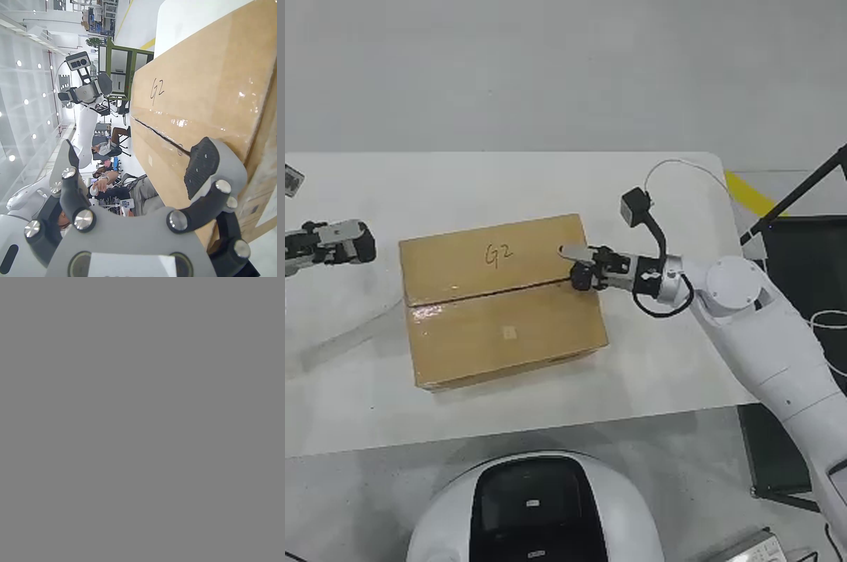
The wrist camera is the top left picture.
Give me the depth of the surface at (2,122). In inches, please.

Close to 145.4 in.

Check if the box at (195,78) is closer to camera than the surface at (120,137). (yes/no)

Yes

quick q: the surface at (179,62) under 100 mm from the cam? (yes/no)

No

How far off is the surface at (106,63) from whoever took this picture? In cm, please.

About 158.8 cm.

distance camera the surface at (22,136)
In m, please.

Maybe 4.367 m.

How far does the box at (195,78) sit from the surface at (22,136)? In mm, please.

That's roughly 6097 mm.

